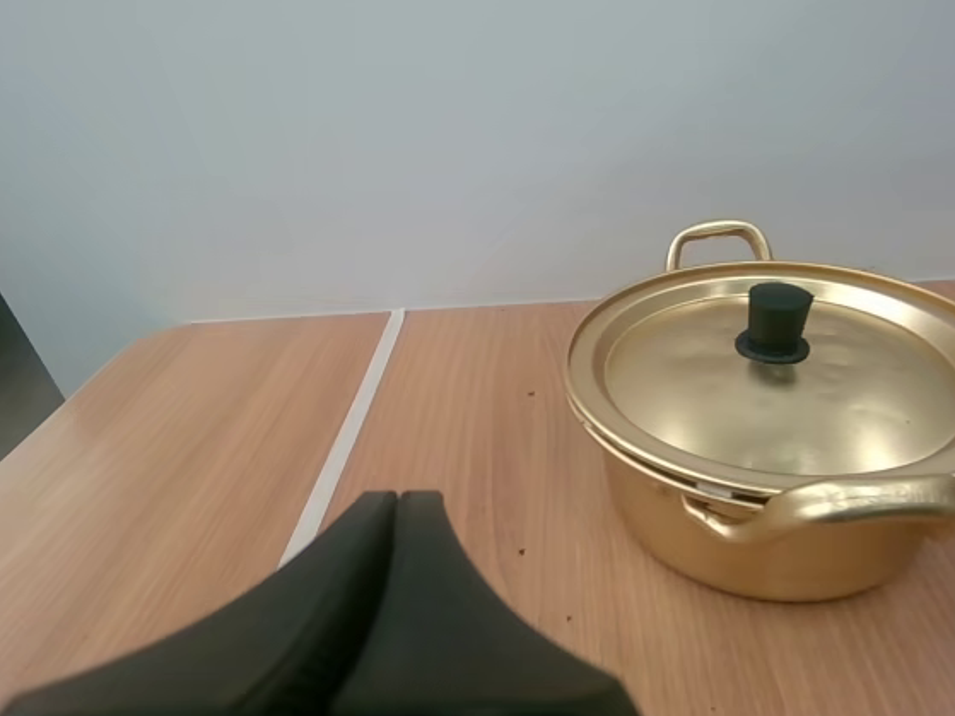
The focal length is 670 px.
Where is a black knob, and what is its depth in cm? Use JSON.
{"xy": [773, 322], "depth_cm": 25.7}
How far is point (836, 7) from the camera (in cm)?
37.4
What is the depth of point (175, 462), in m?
0.384
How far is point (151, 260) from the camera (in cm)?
52.7
